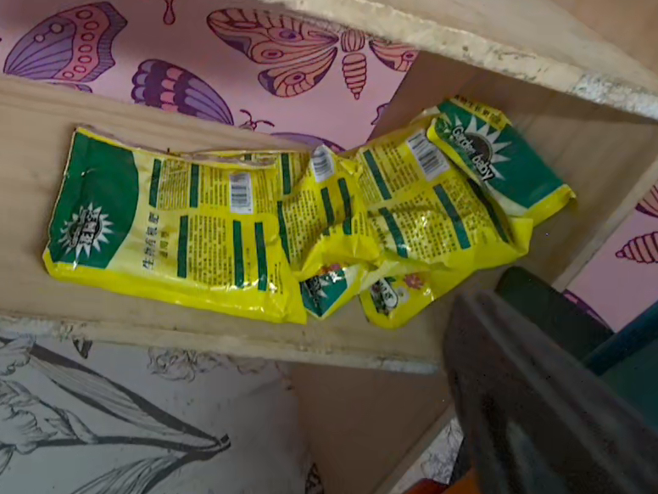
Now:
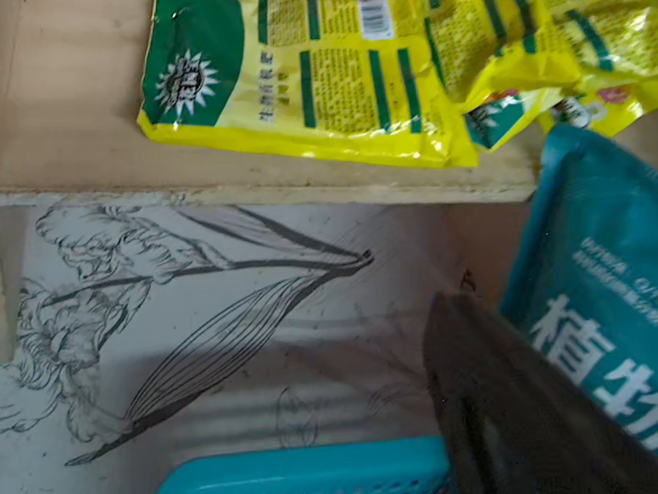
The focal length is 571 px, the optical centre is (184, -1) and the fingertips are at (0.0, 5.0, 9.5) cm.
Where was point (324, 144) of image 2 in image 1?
[191, 293]
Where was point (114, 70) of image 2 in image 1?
[26, 212]
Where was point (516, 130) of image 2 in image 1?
[341, 302]
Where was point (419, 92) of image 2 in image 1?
[267, 258]
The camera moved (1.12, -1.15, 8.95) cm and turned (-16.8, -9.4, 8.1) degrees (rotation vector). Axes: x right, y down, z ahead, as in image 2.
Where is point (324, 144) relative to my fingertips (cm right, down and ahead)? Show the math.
Same point in image 1: (191, 293)
Lens distortion: small, but non-square pixels can throw off triangulation
Depth by eye ≈ 26.8 cm
Right of the camera ≈ 6.6 cm
Down from the camera ≈ 6.4 cm
From the fingertips = (right, down, depth) − fingertips = (6.6, 6.4, 26.8) − (0.0, 5.0, 9.5) = (6.6, 1.4, 17.3) cm
Would closing now pinch that exact spot? no
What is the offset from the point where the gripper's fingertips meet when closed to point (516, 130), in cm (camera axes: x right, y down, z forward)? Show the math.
Same point in image 1: (341, 302)
Lens distortion: small
With the camera's turn undone = (341, 302) rotated by (16.8, 9.4, -8.1) degrees = (455, 94)
Shift in x = 455 − 516 = -61 px
Pixels from centre = 455 − 184 = 271 px
Depth = (focal length × move right − pixels from centre × move ahead) ÷ shift = (571 × 1.12 − 271 × 8.95) ÷ (-61) = (639.52 − 2425.45) ÷ (-61) = -1785.93 ÷ (-61) = 29.3 cm
Right of the camera ≈ 17.1 cm
Down from the camera ≈ 6.3 cm
From the fingertips = (right, down, depth) − fingertips = (17.1, 6.3, 29.3) − (0.0, 5.0, 9.5) = (17.1, 1.3, 19.8) cm
Would closing now pinch that exact spot? no
